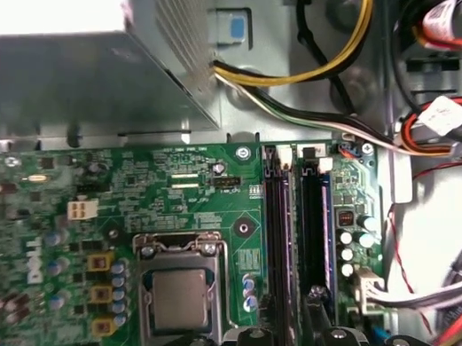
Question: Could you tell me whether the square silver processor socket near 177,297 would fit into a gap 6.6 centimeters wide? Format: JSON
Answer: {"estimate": true}

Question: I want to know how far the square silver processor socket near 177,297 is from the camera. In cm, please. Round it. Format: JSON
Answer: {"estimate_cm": 20}

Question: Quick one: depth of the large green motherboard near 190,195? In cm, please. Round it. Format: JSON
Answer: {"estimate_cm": 20}

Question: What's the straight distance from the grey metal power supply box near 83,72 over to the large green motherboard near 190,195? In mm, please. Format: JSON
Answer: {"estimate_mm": 124}

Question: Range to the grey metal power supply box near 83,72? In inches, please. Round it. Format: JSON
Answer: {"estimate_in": 3}

